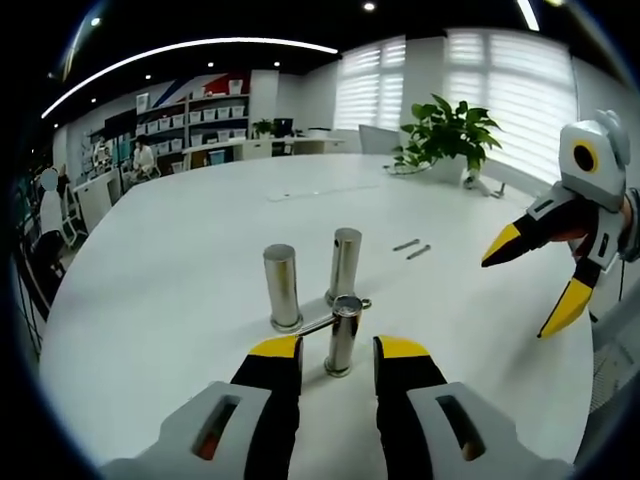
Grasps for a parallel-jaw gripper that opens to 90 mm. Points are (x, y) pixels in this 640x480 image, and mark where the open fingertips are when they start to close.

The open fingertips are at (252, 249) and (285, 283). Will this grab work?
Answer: No

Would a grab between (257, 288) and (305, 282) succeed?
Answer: Yes

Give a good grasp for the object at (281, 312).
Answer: [[252, 292], [312, 286]]

